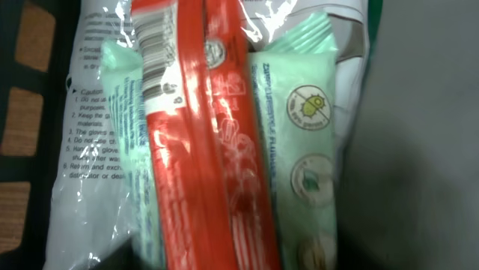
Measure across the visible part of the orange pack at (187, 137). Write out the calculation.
Actual size ≈ 2.8 cm
Opposite edges: (150, 143), (256, 127)
Size in the image = √((256 - 150)² + (143 - 127)²) = 107 px
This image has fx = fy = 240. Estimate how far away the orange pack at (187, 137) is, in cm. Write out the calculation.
Depth = focal length · actual size / size in the image = 240 · 2.8 / 107 = 6.3 cm
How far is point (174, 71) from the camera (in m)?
0.064
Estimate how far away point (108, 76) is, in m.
0.081
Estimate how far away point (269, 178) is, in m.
0.065
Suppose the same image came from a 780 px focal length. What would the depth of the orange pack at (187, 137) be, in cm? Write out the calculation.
Depth = focal length · actual size / size in the image = 780 · 2.8 / 107 = 20.4 cm
